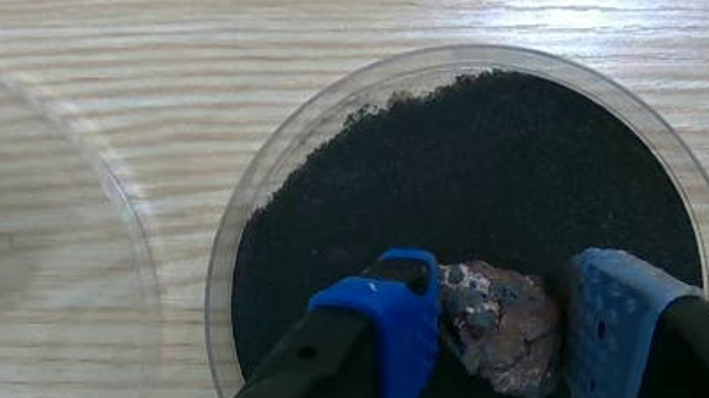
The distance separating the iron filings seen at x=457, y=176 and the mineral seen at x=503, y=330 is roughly 3.3 centimetres.
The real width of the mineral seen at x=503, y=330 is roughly 2.4 centimetres.
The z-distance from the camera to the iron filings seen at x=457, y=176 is 12.5 centimetres.
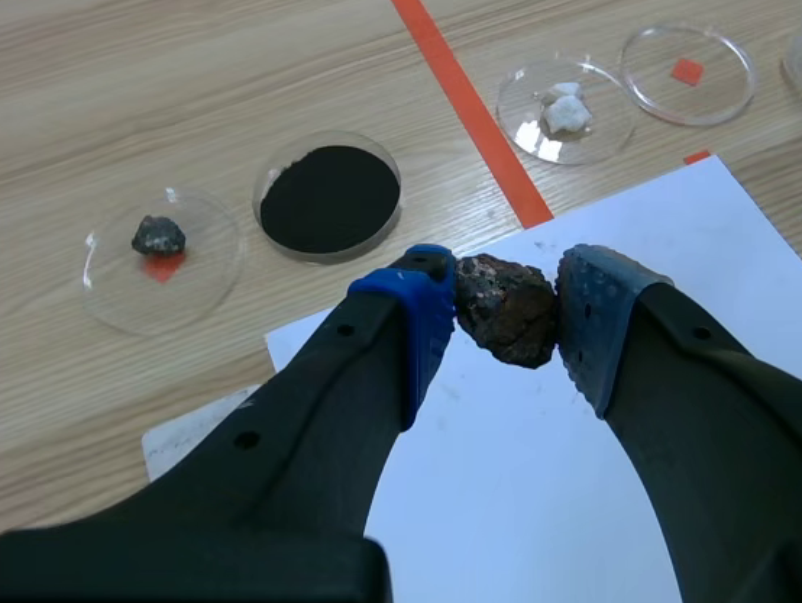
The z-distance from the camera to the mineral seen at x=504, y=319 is 14.2 centimetres.
